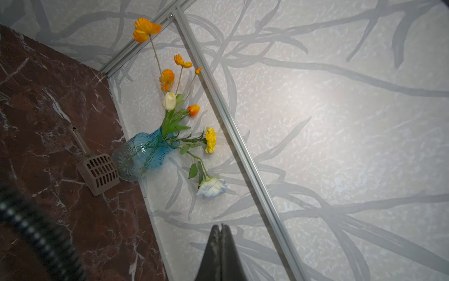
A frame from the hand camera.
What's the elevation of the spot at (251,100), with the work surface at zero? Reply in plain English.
Its height is 0.468 metres.

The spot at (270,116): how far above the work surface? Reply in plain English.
It's 0.496 metres up.

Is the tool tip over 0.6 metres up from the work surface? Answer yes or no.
No.

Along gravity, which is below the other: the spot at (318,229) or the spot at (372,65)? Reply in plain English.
The spot at (318,229) is lower.

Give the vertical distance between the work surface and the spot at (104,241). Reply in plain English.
Its height is 0.000 metres.

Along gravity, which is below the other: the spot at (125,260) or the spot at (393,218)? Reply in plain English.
The spot at (125,260) is lower.

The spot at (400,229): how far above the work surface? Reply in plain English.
Its height is 0.629 metres.

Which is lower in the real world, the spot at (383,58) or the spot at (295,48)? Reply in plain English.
It's the spot at (295,48).

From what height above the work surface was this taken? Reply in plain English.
It's 0.454 metres up.

